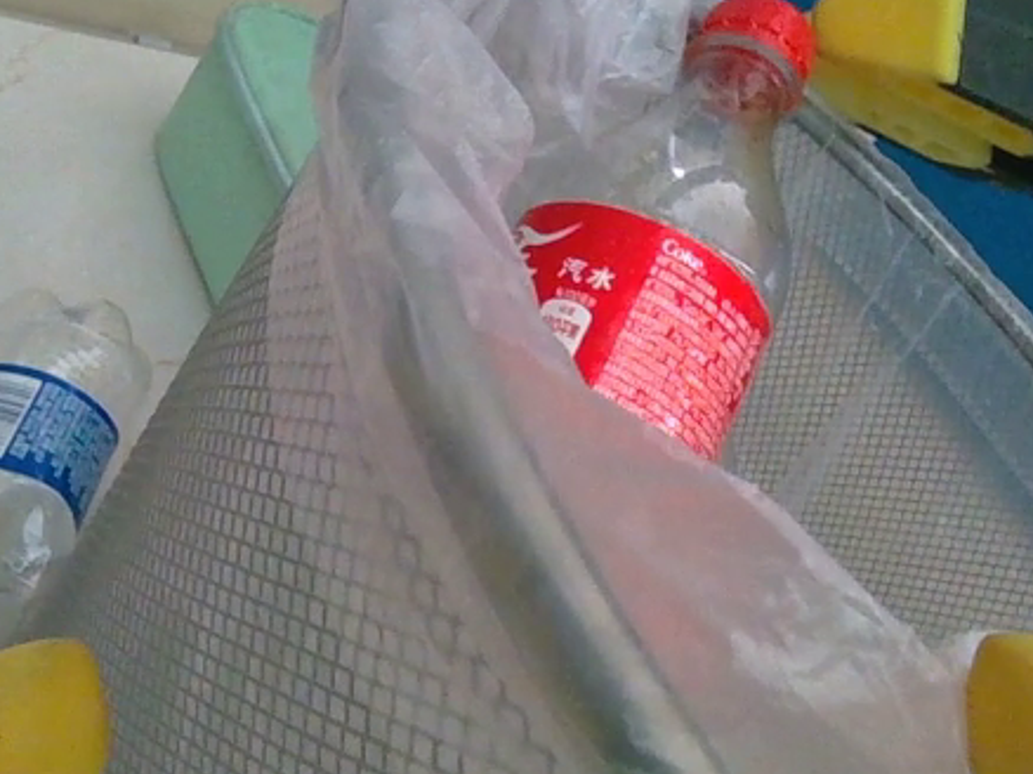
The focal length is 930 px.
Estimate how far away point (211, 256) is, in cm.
46.4
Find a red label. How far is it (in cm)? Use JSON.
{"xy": [668, 307], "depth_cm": 18.0}
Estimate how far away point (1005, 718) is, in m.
0.087
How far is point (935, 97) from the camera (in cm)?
22.6
